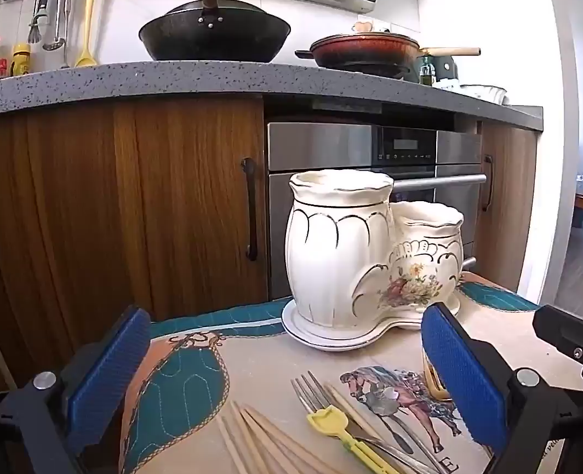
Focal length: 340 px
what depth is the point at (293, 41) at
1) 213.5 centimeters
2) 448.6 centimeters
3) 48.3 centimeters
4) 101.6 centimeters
4
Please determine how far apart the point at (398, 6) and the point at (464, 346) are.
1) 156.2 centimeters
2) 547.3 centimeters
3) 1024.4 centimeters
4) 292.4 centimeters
1
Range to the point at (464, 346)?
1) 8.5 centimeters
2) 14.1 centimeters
1
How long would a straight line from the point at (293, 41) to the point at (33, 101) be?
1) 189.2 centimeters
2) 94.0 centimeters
2
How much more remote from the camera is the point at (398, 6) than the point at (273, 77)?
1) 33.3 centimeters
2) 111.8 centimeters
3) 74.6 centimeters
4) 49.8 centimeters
3
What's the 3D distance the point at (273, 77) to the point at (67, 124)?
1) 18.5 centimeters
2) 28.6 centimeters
2
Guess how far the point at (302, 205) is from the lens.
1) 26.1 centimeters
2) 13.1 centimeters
1
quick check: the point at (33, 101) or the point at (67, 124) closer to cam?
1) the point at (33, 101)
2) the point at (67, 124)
1
